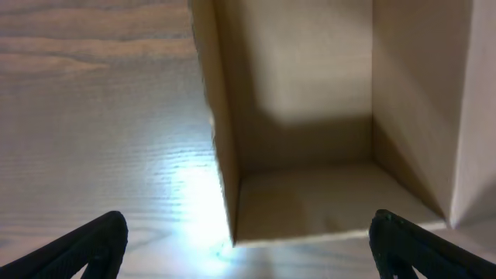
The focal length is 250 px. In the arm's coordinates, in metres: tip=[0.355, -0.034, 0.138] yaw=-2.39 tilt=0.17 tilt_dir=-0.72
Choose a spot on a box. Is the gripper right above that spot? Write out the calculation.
Box: at (338, 76)
Spot straight below the gripper: (249, 134)
Offset right in the image ≈ 0.079 m
Offset up in the image ≈ 0.055 m
Image right, in the arm's axes = (cos(yaw), sin(yaw)) = (cos(-2.39), sin(-2.39)) = (-0.731, -0.683)
Image up, in the arm's axes = (-sin(yaw), cos(yaw)) = (0.683, -0.731)
Move = offset right × image right + offset up × image up = 0.079 × (-0.731, -0.683) + 0.055 × (0.683, -0.731) = (-0.020, -0.094) m
Target = tip + move = (0.355, -0.034) + (-0.020, -0.094) = (0.335, -0.128) m
Distance to move = √((-0.020)² + (-0.094)²) = 0.096 m
Lined up (within 0.02 m)? 0.096 ≥ 0.02, so no
